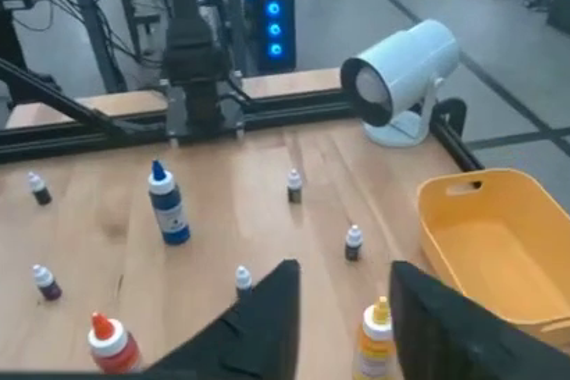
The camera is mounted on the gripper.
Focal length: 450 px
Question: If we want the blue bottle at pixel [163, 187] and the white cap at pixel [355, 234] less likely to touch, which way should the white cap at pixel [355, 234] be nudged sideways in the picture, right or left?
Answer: Right.

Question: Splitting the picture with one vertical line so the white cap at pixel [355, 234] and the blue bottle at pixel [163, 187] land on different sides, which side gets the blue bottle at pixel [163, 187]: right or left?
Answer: Left.

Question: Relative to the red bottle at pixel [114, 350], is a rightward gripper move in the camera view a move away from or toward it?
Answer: Away from.

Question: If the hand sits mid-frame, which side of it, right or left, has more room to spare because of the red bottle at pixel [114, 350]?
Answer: Right.

